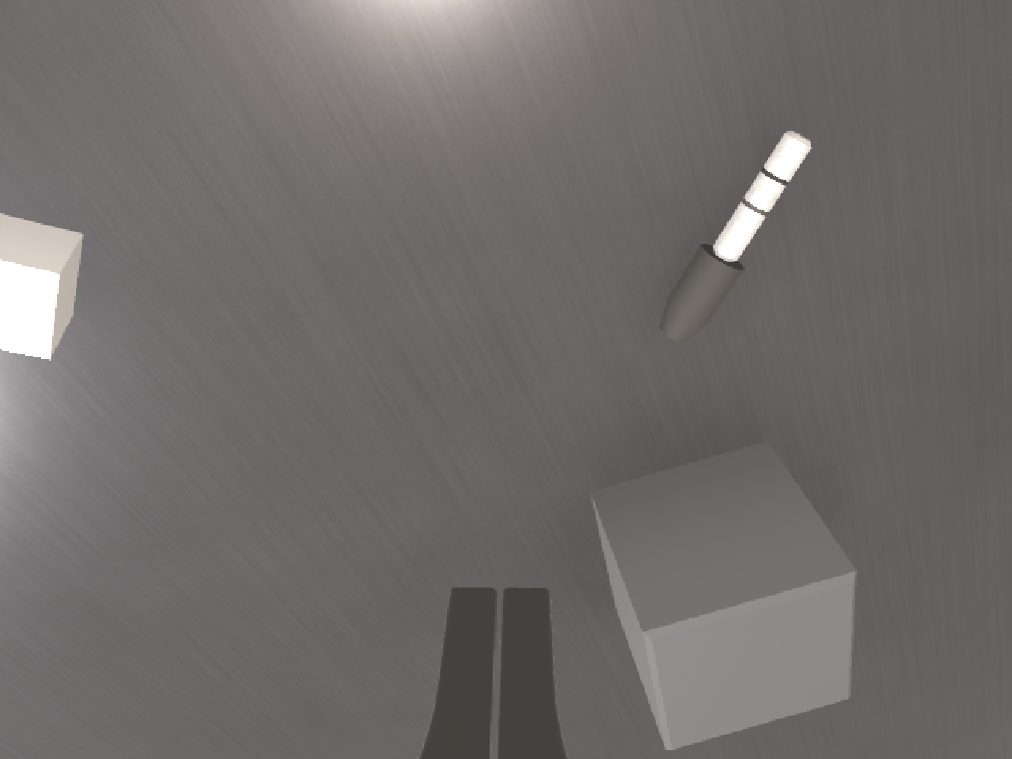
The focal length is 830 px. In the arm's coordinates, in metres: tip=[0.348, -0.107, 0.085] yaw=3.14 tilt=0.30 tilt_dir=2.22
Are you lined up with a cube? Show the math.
Cube: at (37, 285)
Going straight down, the gripper lands at: (447, 349)
Offset right in the image ≈ -0.075 m
Offset up in the image ≈ 0.034 m
Image right, in the arm's axes = (cos(yaw), sin(yaw)) = (cos(3.14), sin(3.14)) = (-1.000, 0.002)
Image up, in the arm's axes = (-sin(yaw), cos(yaw)) = (-0.002, -1.000)
Move = offset right × image right + offset up × image up = -0.075 × (-1.000, 0.002) + 0.034 × (-0.002, -1.000) = (0.075, -0.034) m
Target = tip + move = (0.348, -0.107) + (0.075, -0.034) = (0.423, -0.141) m
Length of the move = √(0.075² + (-0.034)²) = 0.082 m
Lined up (within 0.02 m)? 0.082 ≥ 0.02, so no
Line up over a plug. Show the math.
Plug: at (720, 256)
Going straight down, the gripper lands at: (447, 349)
Offset right in the image ≈ 0.062 m
Offset up in the image ≈ 0.022 m
Image right, in the arm's axes = (cos(yaw), sin(yaw)) = (cos(3.14), sin(3.14)) = (-1.000, 0.002)
Image up, in the arm's axes = (-sin(yaw), cos(yaw)) = (-0.002, -1.000)
Move = offset right × image right + offset up × image up = 0.062 × (-1.000, 0.002) + 0.022 × (-0.002, -1.000) = (-0.062, -0.022) m
Target = tip + move = (0.348, -0.107) + (-0.062, -0.022) = (0.286, -0.129) m
Length of the move = √((-0.062)² + (-0.022)²) = 0.066 m
Already lined up (within 0.02 m)? 0.066 ≥ 0.02, so no
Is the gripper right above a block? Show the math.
Block: at (728, 593)
Going straight down, the gripper lands at: (447, 349)
Offset right in the image ≈ 0.059 m
Offset up in the image ≈ -0.045 m
Image right, in the arm's axes = (cos(yaw), sin(yaw)) = (cos(3.14), sin(3.14)) = (-1.000, 0.002)
Image up, in the arm's axes = (-sin(yaw), cos(yaw)) = (-0.002, -1.000)
Move = offset right × image right + offset up × image up = 0.059 × (-1.000, 0.002) + (-0.045) × (-0.002, -1.000) = (-0.059, 0.045) m
Target = tip + move = (0.348, -0.107) + (-0.059, 0.045) = (0.289, -0.062) m
Length of the move = √((-0.059)² + 0.045²) = 0.074 m
Lined up (within 0.02 m)? 0.074 ≥ 0.02, so no
